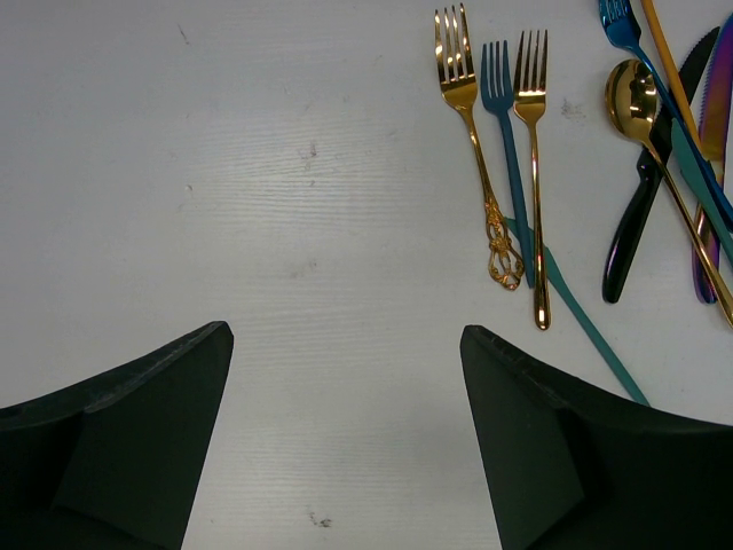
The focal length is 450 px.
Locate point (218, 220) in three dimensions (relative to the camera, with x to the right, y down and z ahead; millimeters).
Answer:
(-107, -46, 332)

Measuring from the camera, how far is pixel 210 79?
1.091 feet

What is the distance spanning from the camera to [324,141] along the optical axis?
1.085ft

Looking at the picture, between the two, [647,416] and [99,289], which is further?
[99,289]

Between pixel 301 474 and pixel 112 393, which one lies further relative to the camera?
pixel 301 474

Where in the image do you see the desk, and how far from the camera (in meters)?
(230, 172), 0.332 meters

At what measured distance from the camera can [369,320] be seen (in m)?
0.330

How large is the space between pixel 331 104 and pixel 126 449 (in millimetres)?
296

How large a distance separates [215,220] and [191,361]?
0.769 ft

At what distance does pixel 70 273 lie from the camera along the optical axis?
0.334 m

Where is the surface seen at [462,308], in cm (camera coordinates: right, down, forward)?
(7.3, 1.9, 32.8)

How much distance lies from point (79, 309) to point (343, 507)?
246mm

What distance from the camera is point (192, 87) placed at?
33.3cm

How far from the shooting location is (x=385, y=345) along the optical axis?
330 mm

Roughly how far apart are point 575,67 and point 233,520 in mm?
422

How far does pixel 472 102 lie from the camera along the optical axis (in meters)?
0.326

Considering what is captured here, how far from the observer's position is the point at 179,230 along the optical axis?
13.11 inches
